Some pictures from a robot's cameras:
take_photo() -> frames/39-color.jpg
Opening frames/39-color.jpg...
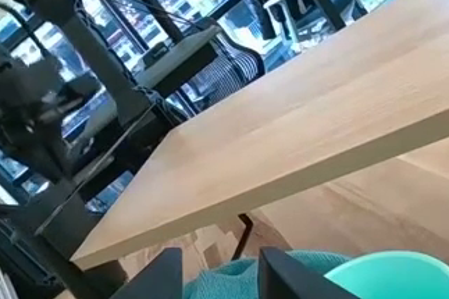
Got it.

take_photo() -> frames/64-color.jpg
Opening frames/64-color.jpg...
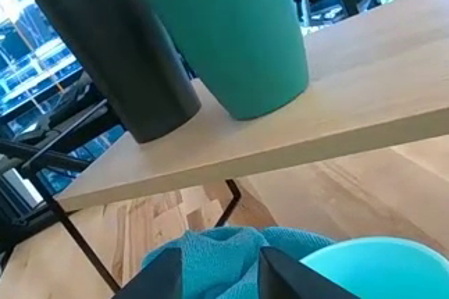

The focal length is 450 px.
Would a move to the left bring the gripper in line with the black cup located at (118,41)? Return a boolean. True
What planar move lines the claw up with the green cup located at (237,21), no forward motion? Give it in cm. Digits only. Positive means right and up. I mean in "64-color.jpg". (1.9, 5.5)
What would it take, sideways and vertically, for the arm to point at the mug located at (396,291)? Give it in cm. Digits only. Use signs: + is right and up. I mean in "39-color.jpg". (9.6, -7.1)
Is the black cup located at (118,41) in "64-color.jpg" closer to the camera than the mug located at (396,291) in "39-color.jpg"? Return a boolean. False
